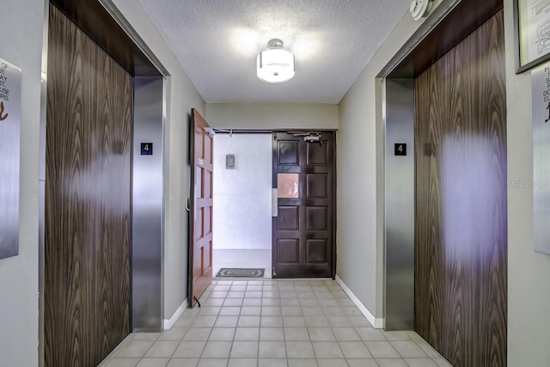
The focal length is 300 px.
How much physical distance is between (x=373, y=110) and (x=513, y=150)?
1.51 m

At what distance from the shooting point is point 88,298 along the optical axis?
73.1 inches

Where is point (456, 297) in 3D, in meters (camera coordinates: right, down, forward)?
(1.19, 0.75, 1.93)

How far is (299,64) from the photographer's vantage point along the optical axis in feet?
9.12

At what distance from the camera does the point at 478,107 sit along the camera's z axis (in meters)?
1.74

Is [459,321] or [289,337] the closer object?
[459,321]

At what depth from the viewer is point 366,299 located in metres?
2.83

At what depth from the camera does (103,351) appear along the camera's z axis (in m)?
2.03

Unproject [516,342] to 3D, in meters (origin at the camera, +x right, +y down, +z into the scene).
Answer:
(1.03, 0.68, 1.26)

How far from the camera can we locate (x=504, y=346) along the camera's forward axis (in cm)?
152

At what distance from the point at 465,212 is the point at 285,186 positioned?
2.58m

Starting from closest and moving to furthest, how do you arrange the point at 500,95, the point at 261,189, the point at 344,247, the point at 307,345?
the point at 500,95 < the point at 307,345 < the point at 344,247 < the point at 261,189

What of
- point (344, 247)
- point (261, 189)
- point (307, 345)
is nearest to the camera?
point (307, 345)

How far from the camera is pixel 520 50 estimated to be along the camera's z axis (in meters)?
1.22

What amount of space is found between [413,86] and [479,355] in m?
2.02

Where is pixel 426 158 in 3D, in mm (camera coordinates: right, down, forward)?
(1202, -198, 2340)

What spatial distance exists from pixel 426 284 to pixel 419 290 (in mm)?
137

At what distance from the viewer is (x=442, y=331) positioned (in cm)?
211

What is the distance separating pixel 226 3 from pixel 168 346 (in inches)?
97.7

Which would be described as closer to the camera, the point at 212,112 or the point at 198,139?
the point at 198,139

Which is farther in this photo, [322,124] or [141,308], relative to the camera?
[322,124]

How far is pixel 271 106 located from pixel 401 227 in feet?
7.85

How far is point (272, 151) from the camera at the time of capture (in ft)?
13.7
